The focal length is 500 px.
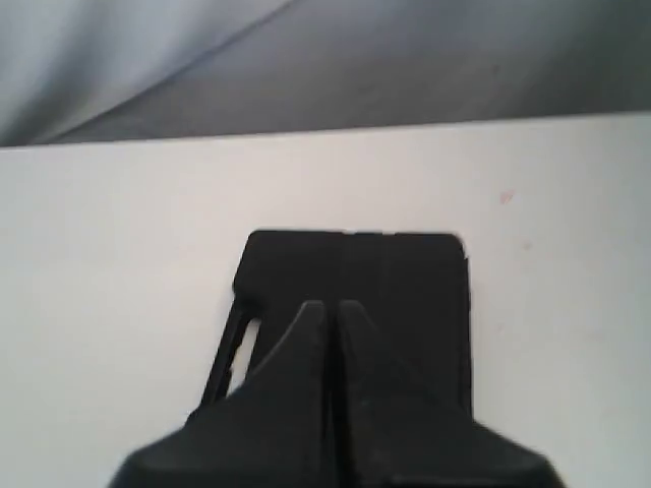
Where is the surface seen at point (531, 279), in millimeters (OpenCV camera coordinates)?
(194, 52, 474)

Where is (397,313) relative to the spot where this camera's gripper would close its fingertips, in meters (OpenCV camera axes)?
(0.058, 0.040, 0.294)

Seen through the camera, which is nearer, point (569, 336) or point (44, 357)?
point (569, 336)

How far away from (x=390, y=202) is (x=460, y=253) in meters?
0.148

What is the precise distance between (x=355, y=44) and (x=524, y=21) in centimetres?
28.0

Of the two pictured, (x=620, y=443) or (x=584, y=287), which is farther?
(x=584, y=287)

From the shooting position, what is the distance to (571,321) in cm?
44.0

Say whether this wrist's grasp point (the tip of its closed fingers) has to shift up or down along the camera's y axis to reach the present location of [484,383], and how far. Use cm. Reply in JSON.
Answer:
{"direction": "down", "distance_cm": 9.9}

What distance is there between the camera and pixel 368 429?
0.064 m

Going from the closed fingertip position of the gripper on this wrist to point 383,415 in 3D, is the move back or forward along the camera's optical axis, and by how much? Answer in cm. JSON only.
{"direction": "back", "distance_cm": 5.1}

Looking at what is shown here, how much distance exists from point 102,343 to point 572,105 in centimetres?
88.6

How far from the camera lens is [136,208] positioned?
65.4cm

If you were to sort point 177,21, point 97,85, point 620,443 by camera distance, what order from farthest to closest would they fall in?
point 97,85
point 177,21
point 620,443

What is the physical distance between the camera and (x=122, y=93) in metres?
1.019

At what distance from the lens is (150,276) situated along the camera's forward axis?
1.879 ft

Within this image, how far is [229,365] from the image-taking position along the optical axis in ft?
1.478

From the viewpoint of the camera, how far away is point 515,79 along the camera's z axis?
0.919 meters

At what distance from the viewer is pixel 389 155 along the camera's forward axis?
0.628 metres

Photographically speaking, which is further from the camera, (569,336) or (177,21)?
(177,21)

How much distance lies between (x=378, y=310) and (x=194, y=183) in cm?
35.1

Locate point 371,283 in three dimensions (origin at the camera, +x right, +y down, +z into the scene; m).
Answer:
(0.041, 0.052, 0.438)

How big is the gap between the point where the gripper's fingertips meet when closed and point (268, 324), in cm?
32.0

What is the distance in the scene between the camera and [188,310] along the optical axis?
20.88 inches

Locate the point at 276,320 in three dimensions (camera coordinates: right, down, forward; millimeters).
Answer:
(-42, 84, 433)

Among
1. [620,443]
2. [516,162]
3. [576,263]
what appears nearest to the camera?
[620,443]

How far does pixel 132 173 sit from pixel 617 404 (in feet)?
2.040

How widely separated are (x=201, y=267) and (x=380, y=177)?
0.771 feet
